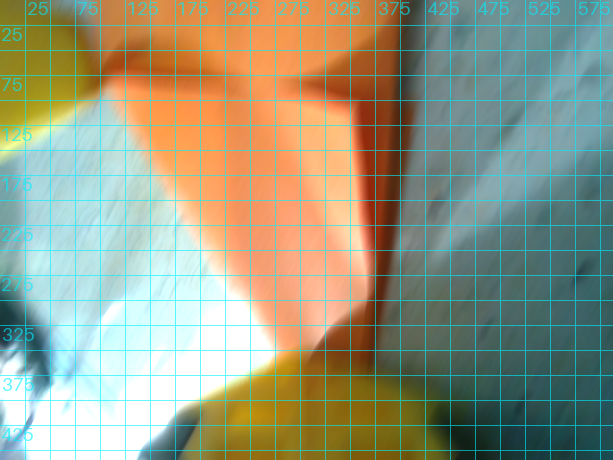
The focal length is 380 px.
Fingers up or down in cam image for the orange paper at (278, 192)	Up.
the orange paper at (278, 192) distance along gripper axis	0.7 centimeters.
